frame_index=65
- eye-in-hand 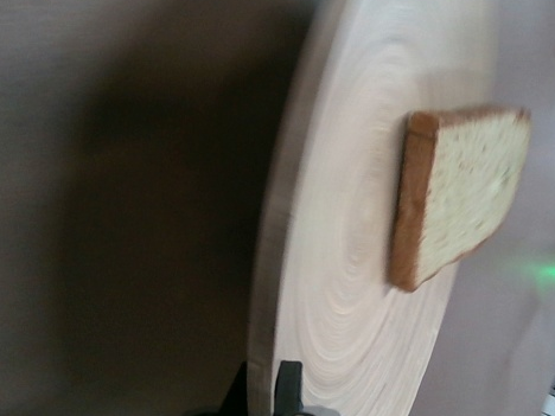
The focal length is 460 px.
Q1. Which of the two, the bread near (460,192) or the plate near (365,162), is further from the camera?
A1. The bread

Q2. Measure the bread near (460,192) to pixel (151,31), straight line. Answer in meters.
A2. 0.191 m

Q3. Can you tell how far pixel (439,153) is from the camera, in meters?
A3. 0.235 m

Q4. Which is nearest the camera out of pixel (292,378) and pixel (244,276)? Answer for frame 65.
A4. Pixel (292,378)

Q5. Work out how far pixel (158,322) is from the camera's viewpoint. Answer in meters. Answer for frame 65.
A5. 0.189 m

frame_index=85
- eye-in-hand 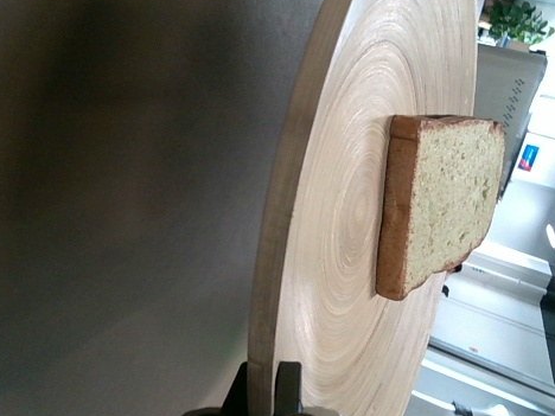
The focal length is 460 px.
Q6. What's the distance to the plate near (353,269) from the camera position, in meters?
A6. 0.208 m

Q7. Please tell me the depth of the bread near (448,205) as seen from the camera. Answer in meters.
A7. 0.246 m

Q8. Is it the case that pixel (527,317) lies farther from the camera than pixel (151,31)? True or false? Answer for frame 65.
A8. True

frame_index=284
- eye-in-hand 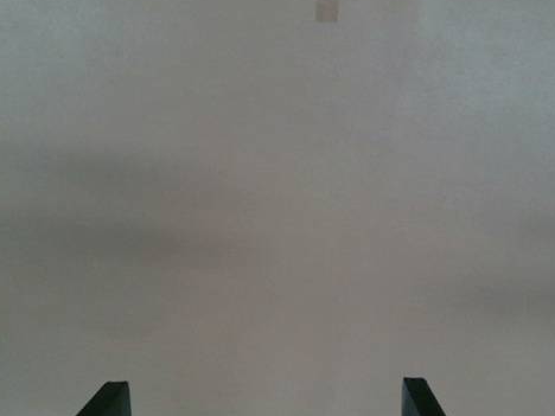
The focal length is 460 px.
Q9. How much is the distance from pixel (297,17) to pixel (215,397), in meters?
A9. 0.481 m

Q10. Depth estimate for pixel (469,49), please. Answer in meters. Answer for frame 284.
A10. 0.499 m

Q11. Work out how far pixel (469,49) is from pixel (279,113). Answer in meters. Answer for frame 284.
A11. 0.221 m

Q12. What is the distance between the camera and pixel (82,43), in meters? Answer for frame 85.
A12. 0.148 m

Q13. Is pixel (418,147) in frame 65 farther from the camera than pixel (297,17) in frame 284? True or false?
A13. False

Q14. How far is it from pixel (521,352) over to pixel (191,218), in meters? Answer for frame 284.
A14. 0.452 m

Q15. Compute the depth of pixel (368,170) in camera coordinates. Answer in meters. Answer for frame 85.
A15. 0.203 m

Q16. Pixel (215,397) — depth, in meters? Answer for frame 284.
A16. 0.606 m

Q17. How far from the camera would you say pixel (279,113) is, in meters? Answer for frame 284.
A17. 0.522 m

